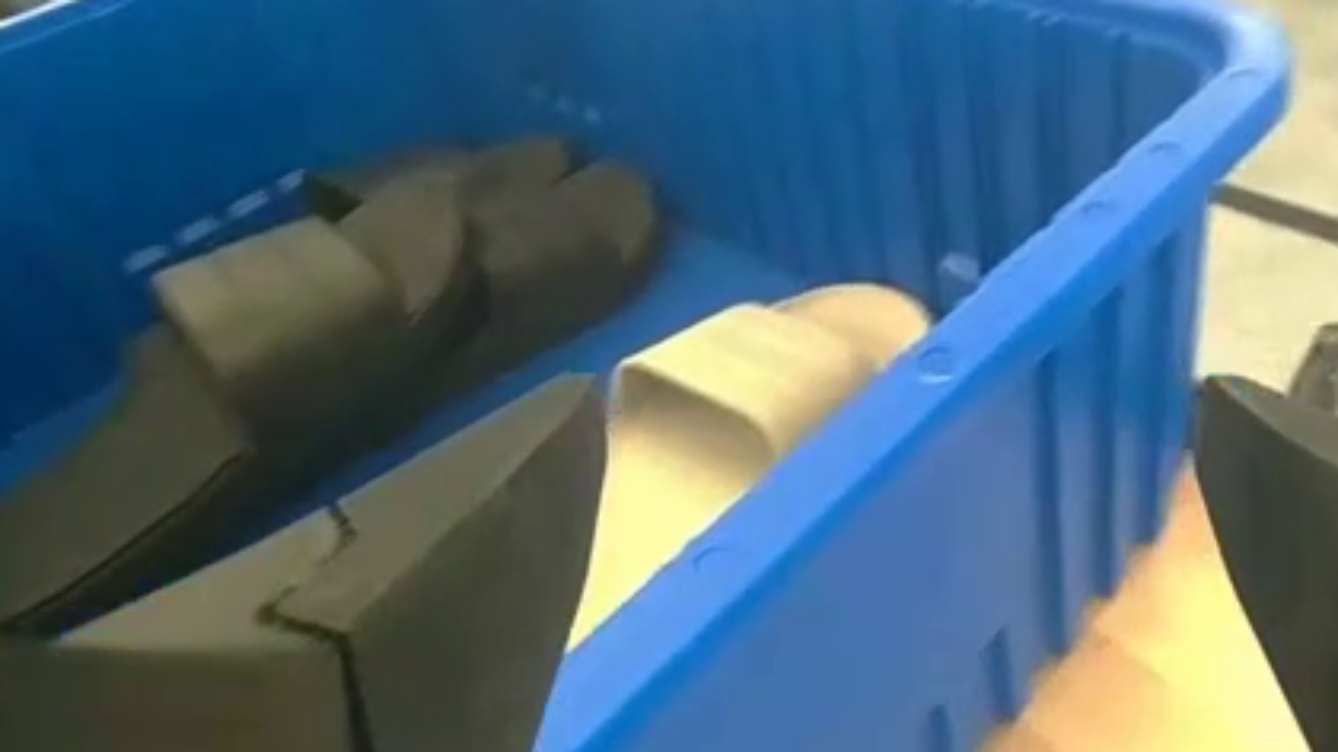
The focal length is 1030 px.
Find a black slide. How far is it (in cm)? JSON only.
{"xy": [348, 320], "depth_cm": 45.6}
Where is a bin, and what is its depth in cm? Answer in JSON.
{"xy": [947, 125], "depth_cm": 43.0}
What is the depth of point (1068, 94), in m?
0.377
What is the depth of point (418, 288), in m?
0.485
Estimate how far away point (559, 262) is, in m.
0.543
